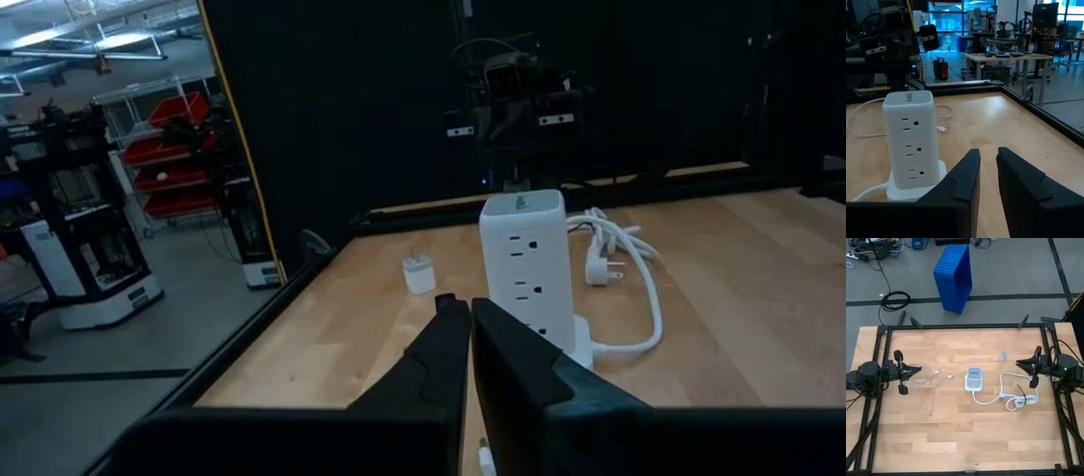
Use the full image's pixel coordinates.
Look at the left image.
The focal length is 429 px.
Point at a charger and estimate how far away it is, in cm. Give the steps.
Pixel: (419, 273)
Edges: (415, 254), (421, 294)
Span in pixels = √((421 − 415)² + (294 − 254)²) = 40 px
Actual span ≈ 5.4 cm
Depth = focal length × actual span ÷ span in pixels = 429 × 5.4 ÷ 40 = 57.9 cm
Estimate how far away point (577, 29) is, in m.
1.184
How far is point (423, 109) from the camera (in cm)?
135.7
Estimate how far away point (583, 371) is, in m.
0.068
